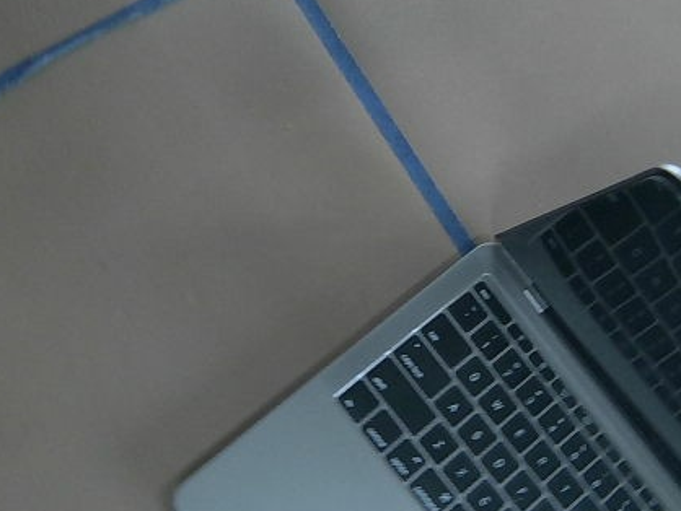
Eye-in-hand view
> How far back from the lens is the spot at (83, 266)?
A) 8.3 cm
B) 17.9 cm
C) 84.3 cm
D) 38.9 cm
D)
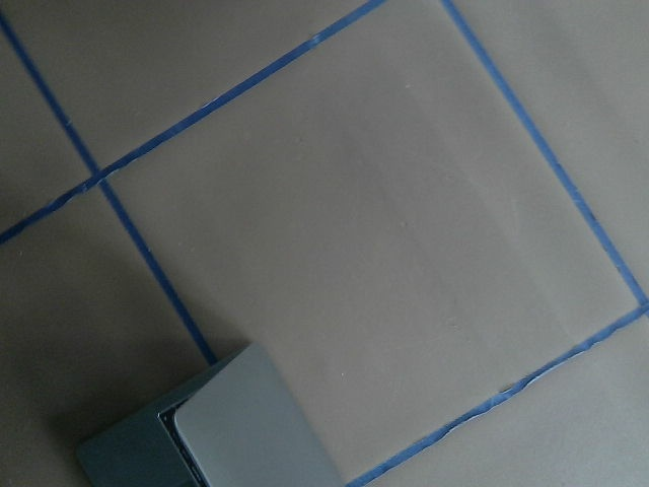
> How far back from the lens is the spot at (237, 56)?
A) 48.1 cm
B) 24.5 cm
A)
